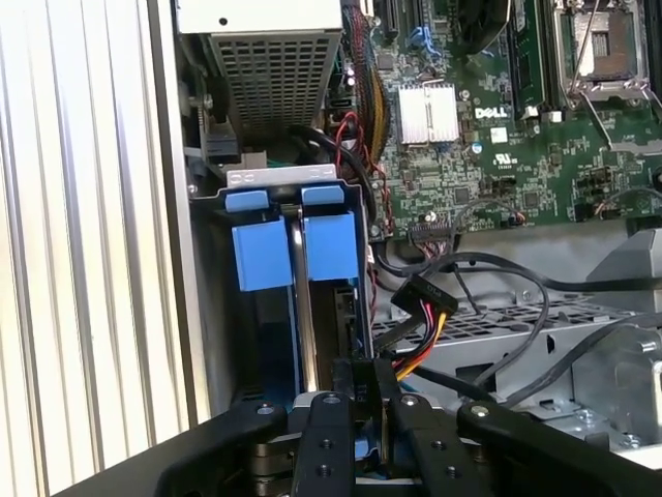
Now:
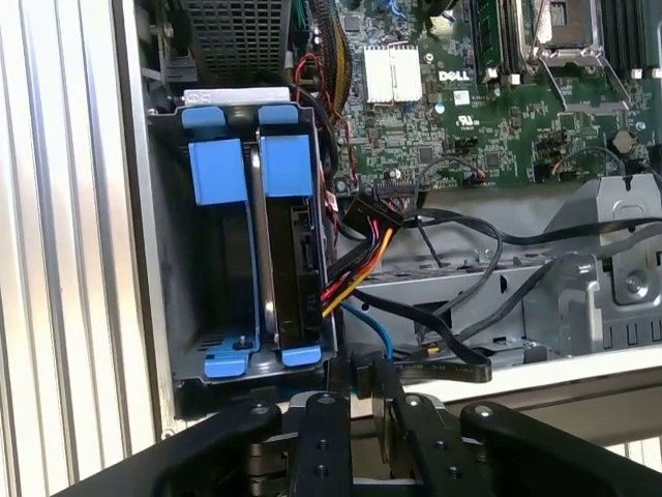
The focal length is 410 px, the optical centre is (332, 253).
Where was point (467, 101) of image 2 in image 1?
[504, 139]
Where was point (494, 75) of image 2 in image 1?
[535, 113]
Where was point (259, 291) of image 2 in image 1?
[299, 366]
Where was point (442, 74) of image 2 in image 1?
[478, 111]
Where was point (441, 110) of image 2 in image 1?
[478, 149]
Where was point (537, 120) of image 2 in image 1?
[578, 156]
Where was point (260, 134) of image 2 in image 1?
[303, 213]
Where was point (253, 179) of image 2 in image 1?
[295, 256]
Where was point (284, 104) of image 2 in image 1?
[330, 183]
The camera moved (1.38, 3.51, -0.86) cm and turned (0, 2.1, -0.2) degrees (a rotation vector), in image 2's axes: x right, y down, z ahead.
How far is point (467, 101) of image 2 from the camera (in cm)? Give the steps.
Match in image 1: (504, 139)
Lens distortion: small
With the camera's turn undone = (504, 139) rotated by (0, -2.1, 0.2) degrees = (487, 141)
Disparity in y = 141 - 101 = 40 px
Pixels from centre = 141 - 253 = -112 px
Depth = (focal length · move down - pixels from centre · move ahead) / disparity = (410 · 3.51 - (-112) · (-0.86)) / 40 = (1439.1 - 96.32) / 40 = 1342.78 / 40 = 33.6 cm
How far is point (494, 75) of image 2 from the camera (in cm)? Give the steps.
Match in image 1: (535, 113)
Lens distortion: small
With the camera's turn undone = (535, 113) rotated by (0, -2.1, 0.2) degrees = (517, 116)
Disparity in y = 116 - 75 = 41 px
Pixels from centre = 116 - 253 = -137 px
Depth = (focal length · move down - pixels from centre · move ahead) / disparity = (410 · 3.51 - (-137) · (-0.86)) / 41 = (1439.1 - 117.82) / 41 = 1321.28 / 41 = 32.2 cm
